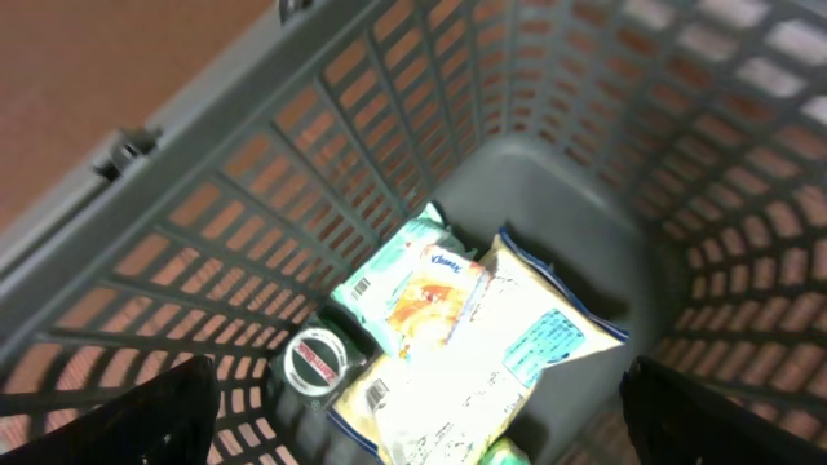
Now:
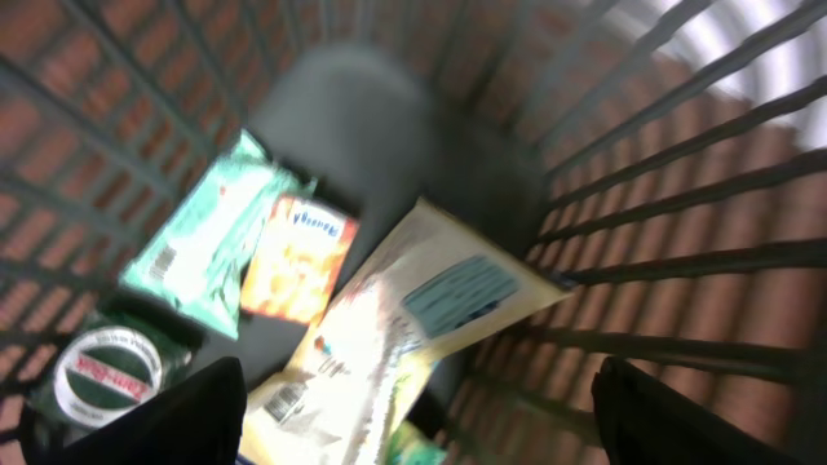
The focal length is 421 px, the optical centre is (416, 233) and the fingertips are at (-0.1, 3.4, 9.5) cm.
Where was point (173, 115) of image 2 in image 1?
[379, 178]
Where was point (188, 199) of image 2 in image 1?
[383, 246]
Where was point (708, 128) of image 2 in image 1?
out of view
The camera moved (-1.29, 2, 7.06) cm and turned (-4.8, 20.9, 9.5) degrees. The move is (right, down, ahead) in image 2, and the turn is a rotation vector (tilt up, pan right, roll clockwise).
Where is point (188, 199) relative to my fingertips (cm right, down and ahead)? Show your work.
Match in image 1: (383, 246)
Lens distortion: small
Corrected for the turn = (383, 246) rotated by (4.8, -20.9, -9.5) degrees = (217, 230)
Disparity in y = 230 - 199 = 31 px
Pixels from centre = 230 - 233 = -3 px
Depth = (focal length · move down - pixels from centre · move ahead) / disparity = (421 · 2 - (-3) · 7.06) / 31 = (842 - (-21.18)) / 31 = 863.18 / 31 = 27.8 cm
Right of the camera ≈ -15.2 cm
Down from the camera ≈ -2.2 cm
From the fingertips = (right, down, depth) - fingertips = (-15.2, -2.2, 27.8) - (-0.1, 3.4, 9.5) = (-15.1, -5.6, 18.3) cm
Between the fingers? no
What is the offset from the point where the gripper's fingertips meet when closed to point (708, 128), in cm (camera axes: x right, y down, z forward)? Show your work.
Match in image 1: out of view, so can't triangulate
Depth by eye ≈ 20.1 cm
Right of the camera ≈ 14.1 cm
Down from the camera ≈ -5.1 cm
From the fingertips = (right, down, depth) - fingertips = (14.1, -5.1, 20.1) - (-0.1, 3.4, 9.5) = (14.2, -8.5, 10.6) cm
Between the fingers? no
